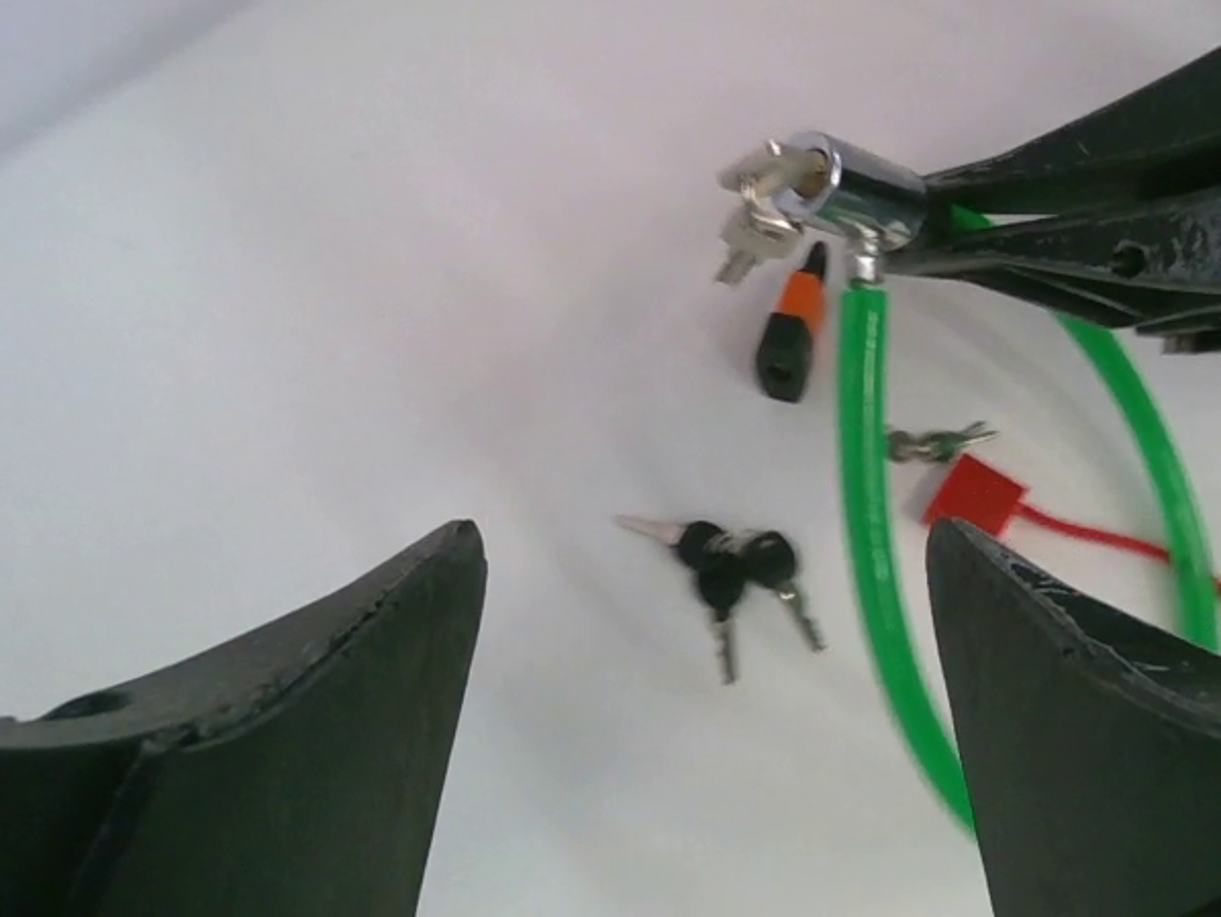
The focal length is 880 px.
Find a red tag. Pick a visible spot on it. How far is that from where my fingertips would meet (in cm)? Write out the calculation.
Where the fingertips would meet: at (706, 534), depth: about 14.9 cm
Red tag: at (977, 497), depth: about 36.1 cm
Ahead = object depth - fingertip depth = 36.1 - 14.9 = 21.2 cm
Right of the fingertips: about 10.8 cm
Down from the fingertips: about 1.0 cm
Total distance = sqrt(ahead^2 + right^2 + down^2) = sqrt(21.2^2 + 10.8^2 + 1.0^2) = 23.8 cm
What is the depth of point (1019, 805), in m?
0.105
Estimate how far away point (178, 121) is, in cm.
54.5
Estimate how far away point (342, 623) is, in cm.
9.6
